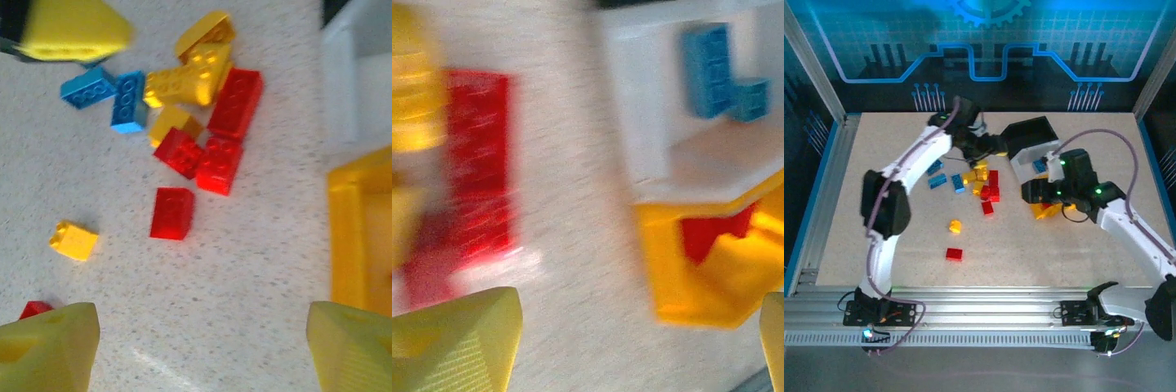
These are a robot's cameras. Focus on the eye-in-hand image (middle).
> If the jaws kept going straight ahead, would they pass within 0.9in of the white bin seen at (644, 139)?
Yes
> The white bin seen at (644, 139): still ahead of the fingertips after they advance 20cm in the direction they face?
No
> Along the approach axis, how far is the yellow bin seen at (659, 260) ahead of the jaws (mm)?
145
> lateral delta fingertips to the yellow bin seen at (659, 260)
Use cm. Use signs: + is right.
+1.4
